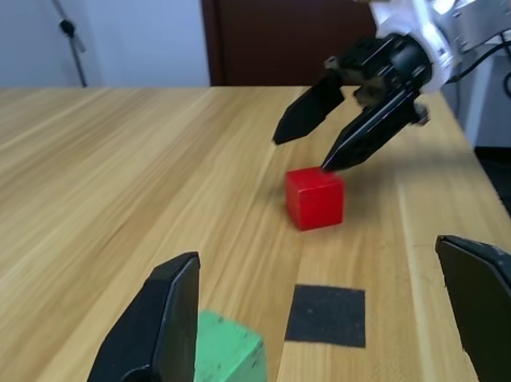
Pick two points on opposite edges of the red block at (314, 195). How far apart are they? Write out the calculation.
True size ≈ 5.2 cm
Endpoints: (310, 169), (320, 226)
Size in the image = √((320 − 310)² + (226 − 169)²) = 58 px
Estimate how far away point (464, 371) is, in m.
0.24
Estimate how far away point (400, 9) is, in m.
0.31
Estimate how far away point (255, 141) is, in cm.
52.8
